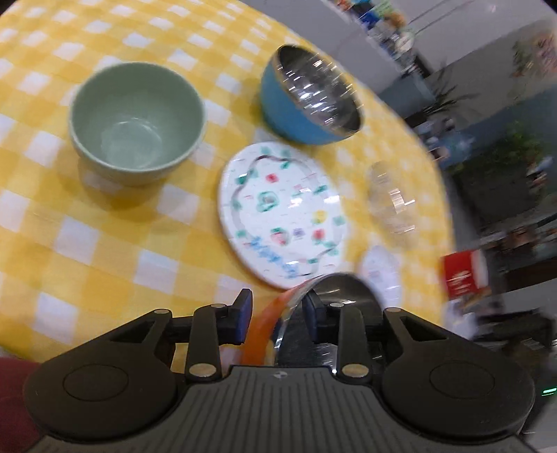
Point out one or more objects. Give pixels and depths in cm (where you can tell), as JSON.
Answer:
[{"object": "painted white plate", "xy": [282, 215], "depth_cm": 24.3}, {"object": "green bowl", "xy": [136, 118], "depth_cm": 16.8}, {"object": "red mug", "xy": [465, 275], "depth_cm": 40.6}, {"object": "blue steel-lined bowl", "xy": [310, 97], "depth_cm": 28.0}, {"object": "orange wall", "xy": [261, 331]}]

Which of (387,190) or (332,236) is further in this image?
(387,190)

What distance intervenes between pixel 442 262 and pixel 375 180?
9.89 inches

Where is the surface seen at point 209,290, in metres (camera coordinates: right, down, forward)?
(-0.053, 0.043, 0.187)

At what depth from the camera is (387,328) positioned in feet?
0.28

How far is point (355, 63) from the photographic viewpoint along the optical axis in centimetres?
140.5

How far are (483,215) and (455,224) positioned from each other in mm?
1222

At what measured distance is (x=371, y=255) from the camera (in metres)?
0.31

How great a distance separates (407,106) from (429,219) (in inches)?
53.57

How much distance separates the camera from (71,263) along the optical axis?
5.12 inches

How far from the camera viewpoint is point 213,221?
0.674 ft

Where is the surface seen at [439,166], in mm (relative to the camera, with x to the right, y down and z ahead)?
(1538, -635, 2103)

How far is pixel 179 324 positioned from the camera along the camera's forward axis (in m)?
0.09

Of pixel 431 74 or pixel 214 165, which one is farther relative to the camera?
pixel 431 74

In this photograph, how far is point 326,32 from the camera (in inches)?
48.67

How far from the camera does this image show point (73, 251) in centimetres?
13.3

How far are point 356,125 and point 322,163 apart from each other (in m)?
0.07

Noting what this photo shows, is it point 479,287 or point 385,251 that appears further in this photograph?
point 479,287
